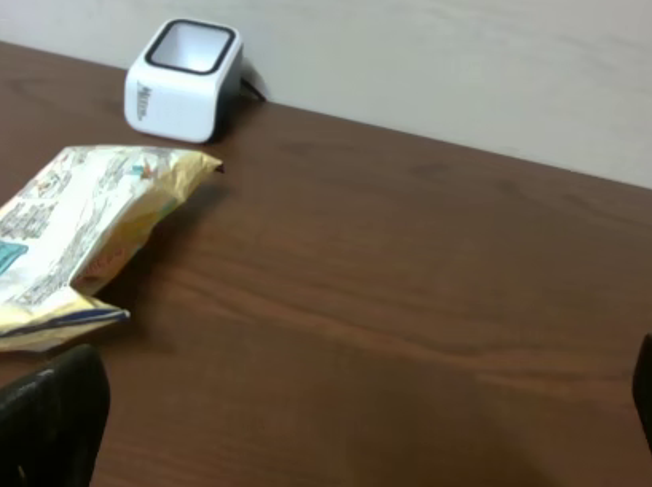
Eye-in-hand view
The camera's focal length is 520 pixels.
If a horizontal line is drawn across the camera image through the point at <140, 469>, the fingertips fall above it.
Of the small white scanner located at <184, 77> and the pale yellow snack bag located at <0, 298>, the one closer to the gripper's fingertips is the pale yellow snack bag.
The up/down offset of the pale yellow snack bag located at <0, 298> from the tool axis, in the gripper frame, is 7.4 cm down.
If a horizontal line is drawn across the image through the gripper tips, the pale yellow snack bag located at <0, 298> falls above it.
